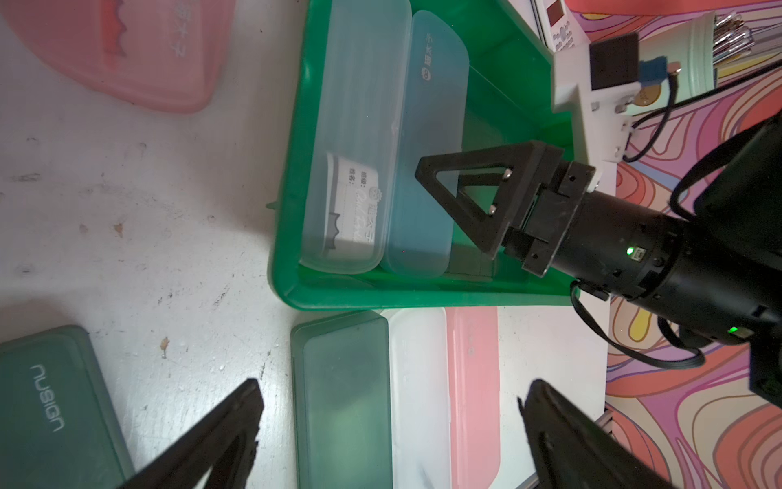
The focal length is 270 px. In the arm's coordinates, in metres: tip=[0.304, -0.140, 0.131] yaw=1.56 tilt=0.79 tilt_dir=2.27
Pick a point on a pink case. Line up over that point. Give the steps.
Pink case: pixel (473, 335)
Where the gripper would land: (287, 320)
Gap right in the picture: about 0.187 m
Gap up in the picture: about -0.041 m
Picture right, in the arm's axes = (cos(yaw), sin(yaw)) = (cos(1.56), sin(1.56)) = (0.011, 1.000)
Picture up, in the arm's axes = (-sin(yaw), cos(yaw)) = (-1.000, 0.011)
Move = gap right * picture right + gap up * picture up = 0.187 * (0.011, 1.000) + (-0.041) * (-1.000, 0.011) = (0.043, 0.187) m
Goal = tip + move = (0.304, -0.140) + (0.043, 0.187) = (0.347, 0.047) m
Length of the move = sqrt(0.043^2 + 0.187^2) = 0.192 m
Already lined up (within 0.02 m)? 0.192 >= 0.02, so no
